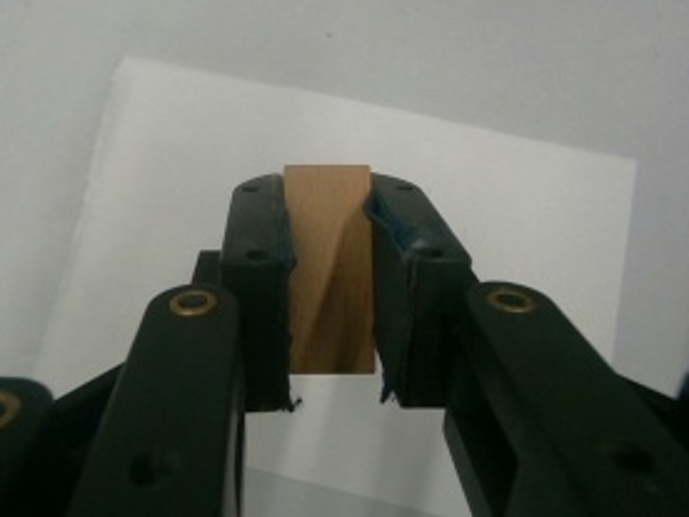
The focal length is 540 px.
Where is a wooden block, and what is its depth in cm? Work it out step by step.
Position in the image: (333, 263)
Edge pixels: (326, 165), (331, 372)
Size in the image = √((331 - 326)² + (372 - 165)²) = 207 px
True size ≈ 4.0 cm
Distance from the camera = focal length × true size / size in the image = 540 × 4.0 / 207 = 10.4 cm
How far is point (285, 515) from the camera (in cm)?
13.5
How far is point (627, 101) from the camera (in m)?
0.158
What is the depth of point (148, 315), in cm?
7.5
